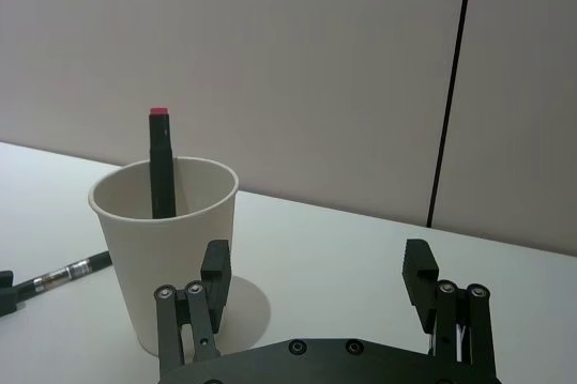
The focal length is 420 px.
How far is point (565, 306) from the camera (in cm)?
32.5
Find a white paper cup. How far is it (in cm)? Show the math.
Position in the image: (154, 251)
Opposite edges: (115, 269), (232, 228)
Apparent span = √((232 - 115)² + (269 - 228)²) = 124 px
True span ≈ 7.1 cm
Depth = focal length × true span / apparent span = 420 × 7.1 / 124 = 24.0 cm
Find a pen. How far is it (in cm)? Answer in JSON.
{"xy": [162, 171], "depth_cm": 27.8}
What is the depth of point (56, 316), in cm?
30.8
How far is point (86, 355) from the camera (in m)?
0.277
